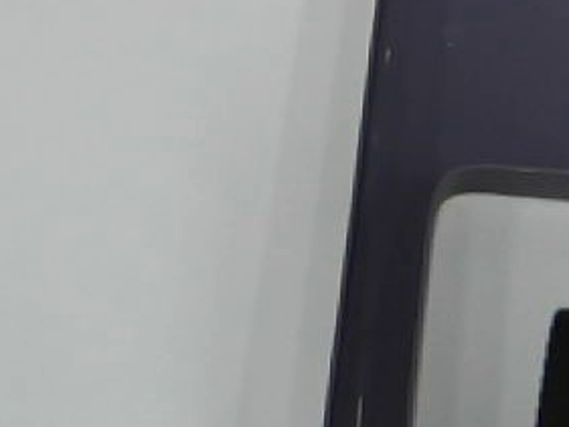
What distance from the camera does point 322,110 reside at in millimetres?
412

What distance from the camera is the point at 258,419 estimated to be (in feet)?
1.203

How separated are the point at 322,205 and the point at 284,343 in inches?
2.23

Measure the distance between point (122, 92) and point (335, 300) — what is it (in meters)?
0.128

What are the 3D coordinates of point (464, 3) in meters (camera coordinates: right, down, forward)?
(0.076, -0.089, 0.423)

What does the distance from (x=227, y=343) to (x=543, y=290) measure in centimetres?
11.7

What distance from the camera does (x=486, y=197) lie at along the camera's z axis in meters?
0.392

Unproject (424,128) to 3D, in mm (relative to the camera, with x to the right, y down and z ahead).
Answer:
(55, -34, 400)

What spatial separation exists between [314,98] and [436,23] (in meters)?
0.060

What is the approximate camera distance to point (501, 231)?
38.6 cm

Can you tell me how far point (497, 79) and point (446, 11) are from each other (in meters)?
0.038

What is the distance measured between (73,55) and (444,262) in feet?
0.595

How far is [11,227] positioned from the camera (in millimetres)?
400

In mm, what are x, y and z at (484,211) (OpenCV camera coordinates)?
(76, -1, 390)

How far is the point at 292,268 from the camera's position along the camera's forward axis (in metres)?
0.388

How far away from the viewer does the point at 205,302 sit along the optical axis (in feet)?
1.260

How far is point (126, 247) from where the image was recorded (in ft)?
1.293

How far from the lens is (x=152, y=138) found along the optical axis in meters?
0.412
